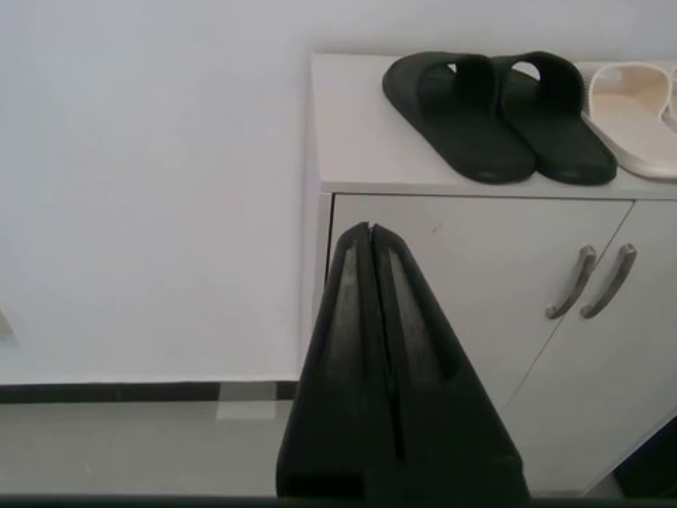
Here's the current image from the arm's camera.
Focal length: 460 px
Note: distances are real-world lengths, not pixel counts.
Input: Say how far point (271, 297) is from point (100, 216). A rough figure will do.
Output: Measured point to point, point (271, 297) and point (100, 216) are 27 cm apart.
Input: which is deeper point (271, 297) or point (495, 199)
Output: When point (271, 297) and point (495, 199) are compared by camera distance, the farther is point (271, 297).
Input: Now determine: point (511, 339) or point (205, 278), which is farther from the camera?
Output: Between point (511, 339) and point (205, 278), the object deeper in the scene is point (205, 278).
